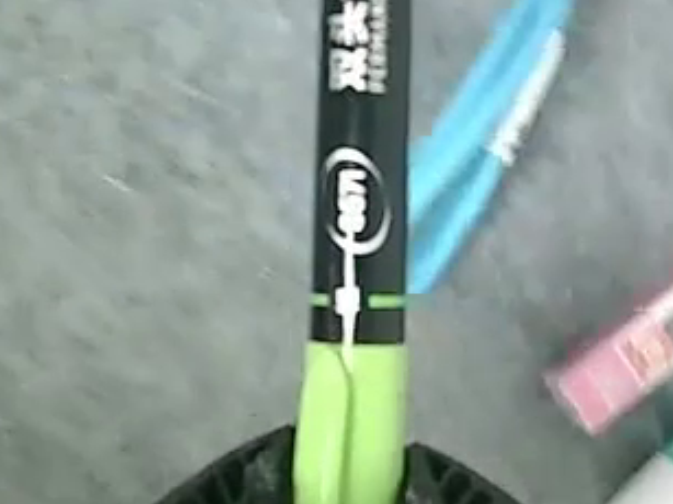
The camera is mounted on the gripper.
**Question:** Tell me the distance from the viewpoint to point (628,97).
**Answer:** 24.7cm

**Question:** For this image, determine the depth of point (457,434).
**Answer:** 25.2cm

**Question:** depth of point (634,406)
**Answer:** 25.8cm

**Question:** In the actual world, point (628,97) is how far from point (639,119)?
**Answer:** 0.6cm

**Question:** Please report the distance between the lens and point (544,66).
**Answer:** 22.6cm

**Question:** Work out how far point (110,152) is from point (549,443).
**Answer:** 13.2cm

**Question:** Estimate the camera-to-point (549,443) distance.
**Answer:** 25.6cm

